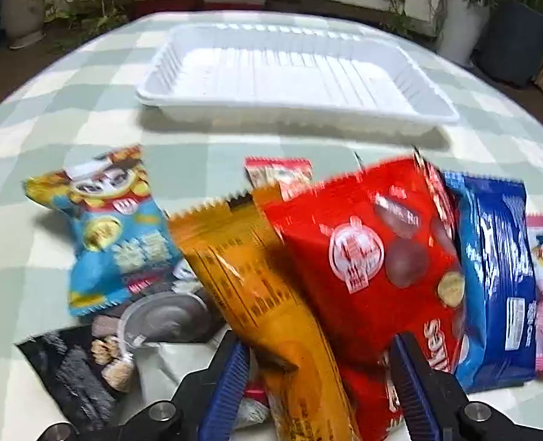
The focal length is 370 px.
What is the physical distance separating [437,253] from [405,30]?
1938mm

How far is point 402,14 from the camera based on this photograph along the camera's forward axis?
159.0 centimetres

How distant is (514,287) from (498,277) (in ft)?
0.036

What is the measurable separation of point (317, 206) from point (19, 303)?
168mm

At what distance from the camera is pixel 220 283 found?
0.103 meters

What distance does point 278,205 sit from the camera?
102mm

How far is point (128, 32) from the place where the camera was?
1.383 feet

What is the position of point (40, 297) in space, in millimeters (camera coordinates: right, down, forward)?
(-126, 38, 166)

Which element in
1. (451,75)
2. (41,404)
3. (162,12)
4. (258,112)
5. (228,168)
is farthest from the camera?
(162,12)

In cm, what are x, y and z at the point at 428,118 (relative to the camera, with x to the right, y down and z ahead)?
(12.7, -8.7, 27.7)

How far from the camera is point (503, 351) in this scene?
138 mm

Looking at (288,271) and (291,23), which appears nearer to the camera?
(288,271)

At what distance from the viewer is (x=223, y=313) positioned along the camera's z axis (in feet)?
0.341

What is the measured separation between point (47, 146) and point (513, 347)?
331mm

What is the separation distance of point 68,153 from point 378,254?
23.6 cm

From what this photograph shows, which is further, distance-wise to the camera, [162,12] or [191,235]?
[162,12]

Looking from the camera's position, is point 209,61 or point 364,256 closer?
point 364,256

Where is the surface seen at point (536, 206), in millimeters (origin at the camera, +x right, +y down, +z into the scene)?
(226, -16, 256)

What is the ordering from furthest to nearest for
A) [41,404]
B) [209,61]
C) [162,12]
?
[162,12] > [209,61] > [41,404]

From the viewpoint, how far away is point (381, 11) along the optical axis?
5.381ft

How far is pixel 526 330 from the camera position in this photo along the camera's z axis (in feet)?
0.466

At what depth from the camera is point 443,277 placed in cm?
11.0

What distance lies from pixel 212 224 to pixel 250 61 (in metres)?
0.316
